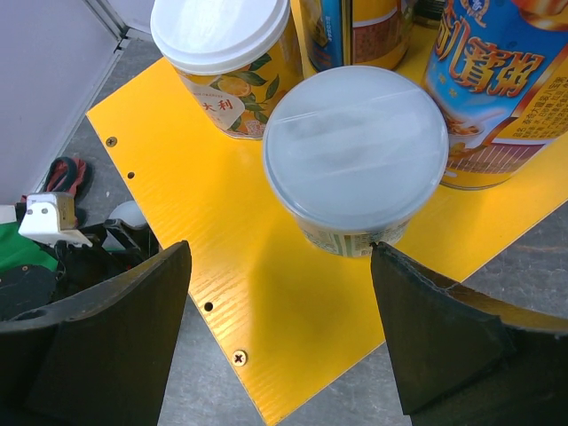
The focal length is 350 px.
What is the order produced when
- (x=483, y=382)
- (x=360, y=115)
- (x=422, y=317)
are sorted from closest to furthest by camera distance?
(x=483, y=382)
(x=422, y=317)
(x=360, y=115)

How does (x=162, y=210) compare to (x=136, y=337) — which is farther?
(x=162, y=210)

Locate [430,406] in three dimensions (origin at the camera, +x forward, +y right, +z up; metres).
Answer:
(0.089, 0.038, -0.050)

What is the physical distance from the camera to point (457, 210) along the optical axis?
0.591ft

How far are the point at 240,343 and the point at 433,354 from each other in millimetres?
116

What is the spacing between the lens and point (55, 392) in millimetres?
64

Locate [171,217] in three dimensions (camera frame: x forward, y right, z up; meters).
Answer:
(0.209, -0.068, -0.002)

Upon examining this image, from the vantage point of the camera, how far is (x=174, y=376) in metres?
0.52

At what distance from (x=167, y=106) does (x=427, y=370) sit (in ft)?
0.71

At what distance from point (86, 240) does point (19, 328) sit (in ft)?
1.26

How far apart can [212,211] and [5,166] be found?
0.70m

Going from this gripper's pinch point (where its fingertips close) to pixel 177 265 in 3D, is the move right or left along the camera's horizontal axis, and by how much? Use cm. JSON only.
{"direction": "left", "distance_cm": 3.8}

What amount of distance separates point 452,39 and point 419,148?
0.04 m

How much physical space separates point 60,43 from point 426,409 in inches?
33.98

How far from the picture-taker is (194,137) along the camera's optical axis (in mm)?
223

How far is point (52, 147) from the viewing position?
74.6cm

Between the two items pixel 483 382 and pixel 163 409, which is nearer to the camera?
pixel 483 382

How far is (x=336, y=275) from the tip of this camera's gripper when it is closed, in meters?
0.05

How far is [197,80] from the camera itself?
0.531 feet

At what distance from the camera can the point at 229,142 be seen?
0.22 metres

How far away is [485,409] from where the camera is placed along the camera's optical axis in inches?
2.73

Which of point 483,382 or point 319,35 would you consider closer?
point 483,382

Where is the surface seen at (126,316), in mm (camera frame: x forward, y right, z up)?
(90, -41, -27)

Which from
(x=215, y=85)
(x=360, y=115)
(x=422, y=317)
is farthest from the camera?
(x=215, y=85)

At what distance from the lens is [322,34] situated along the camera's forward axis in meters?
0.18

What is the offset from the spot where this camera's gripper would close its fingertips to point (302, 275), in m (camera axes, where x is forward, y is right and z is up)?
(0.035, 0.012, -0.016)

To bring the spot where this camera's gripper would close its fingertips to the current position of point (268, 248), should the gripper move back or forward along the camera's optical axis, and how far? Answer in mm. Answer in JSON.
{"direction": "forward", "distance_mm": 43}
